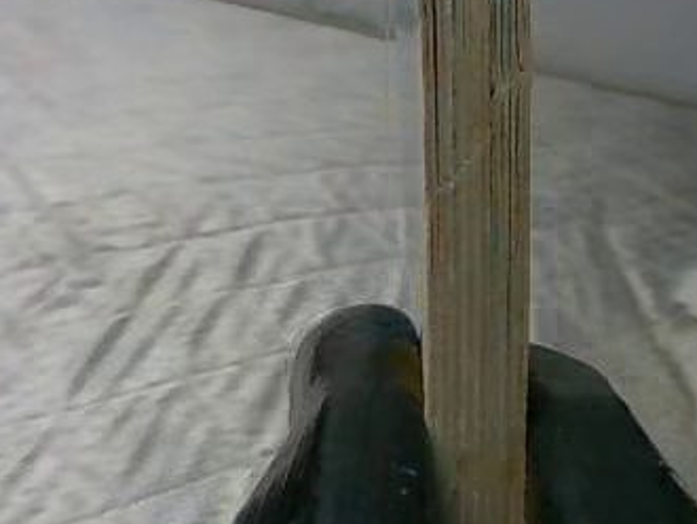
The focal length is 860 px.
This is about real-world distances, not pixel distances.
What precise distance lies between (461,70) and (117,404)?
60.1 cm

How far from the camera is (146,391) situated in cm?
64.8

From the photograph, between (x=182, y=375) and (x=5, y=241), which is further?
(x=5, y=241)

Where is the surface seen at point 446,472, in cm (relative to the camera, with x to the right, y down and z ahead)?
(0.8, 1.7, 6.8)

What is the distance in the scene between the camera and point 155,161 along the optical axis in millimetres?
970

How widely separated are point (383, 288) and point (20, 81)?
0.575 m

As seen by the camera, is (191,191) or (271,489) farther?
(191,191)

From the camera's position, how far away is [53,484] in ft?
1.834

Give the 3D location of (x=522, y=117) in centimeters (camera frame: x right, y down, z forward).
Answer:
(1.4, -1.2, 7.0)

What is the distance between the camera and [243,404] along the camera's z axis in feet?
2.145

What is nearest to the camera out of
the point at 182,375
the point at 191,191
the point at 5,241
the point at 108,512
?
the point at 108,512

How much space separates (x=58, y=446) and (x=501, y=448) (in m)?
0.569

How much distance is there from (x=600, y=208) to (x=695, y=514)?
1051 millimetres

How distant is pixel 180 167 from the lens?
96.6 centimetres

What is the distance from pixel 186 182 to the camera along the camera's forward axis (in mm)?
938

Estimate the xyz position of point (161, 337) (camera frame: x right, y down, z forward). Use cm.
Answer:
(-15.2, 6.2, 70.6)

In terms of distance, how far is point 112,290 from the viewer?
29.55 inches

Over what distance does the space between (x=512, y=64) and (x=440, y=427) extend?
3.0cm

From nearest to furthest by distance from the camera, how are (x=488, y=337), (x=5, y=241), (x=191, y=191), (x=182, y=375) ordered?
(x=488, y=337), (x=182, y=375), (x=5, y=241), (x=191, y=191)

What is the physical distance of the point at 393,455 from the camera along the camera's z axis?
0.067 metres

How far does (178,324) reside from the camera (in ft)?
2.384

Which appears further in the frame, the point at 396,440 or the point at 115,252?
the point at 115,252

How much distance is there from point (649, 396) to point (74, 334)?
0.493 m
